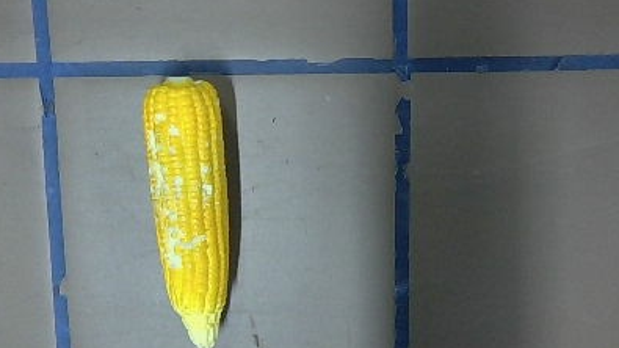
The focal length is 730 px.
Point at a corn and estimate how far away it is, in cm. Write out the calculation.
Location: (184, 129)
Edges: (154, 217), (226, 211)
Apparent span = sqrt((226 - 154)^2 + (217 - 211)^2) = 72 px
Real span: about 4.5 cm
Distance = focal length * real span / apparent span = 730 * 4.5 / 72 = 45.6 cm
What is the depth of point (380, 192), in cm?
49.5
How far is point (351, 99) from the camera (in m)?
0.485
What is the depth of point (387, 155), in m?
0.491
